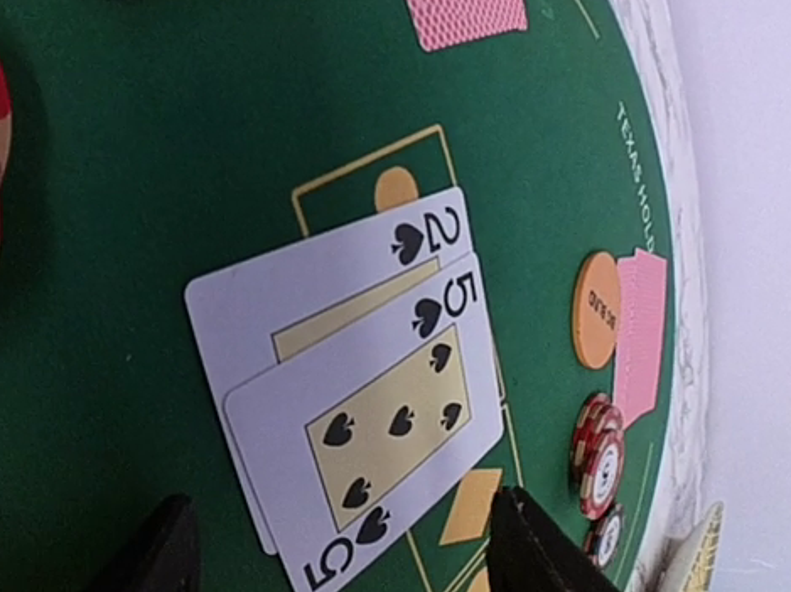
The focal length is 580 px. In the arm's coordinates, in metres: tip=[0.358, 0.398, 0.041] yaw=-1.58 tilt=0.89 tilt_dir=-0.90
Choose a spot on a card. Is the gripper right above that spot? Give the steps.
Card: at (356, 435)
Spot straight below the gripper: (264, 488)
Gap right in the picture ~ 0.027 m
Gap up in the picture ~ 0.006 m
Picture right, in the arm's axes = (cos(yaw), sin(yaw)) = (cos(-1.58), sin(-1.58)) = (-0.009, -1.000)
Picture up, in the arm's axes = (-sin(yaw), cos(yaw)) = (1.000, -0.009)
Move = gap right * picture right + gap up * picture up = 0.027 * (-0.009, -1.000) + 0.006 * (1.000, -0.009) = (0.006, -0.027) m
Target = tip + move = (0.358, 0.398) + (0.006, -0.027) = (0.364, 0.371) m
Length of the move = sqrt(0.006**2 + (-0.027)**2) = 0.028 m
Lined up (within 0.02 m)? 0.028 >= 0.02, so no
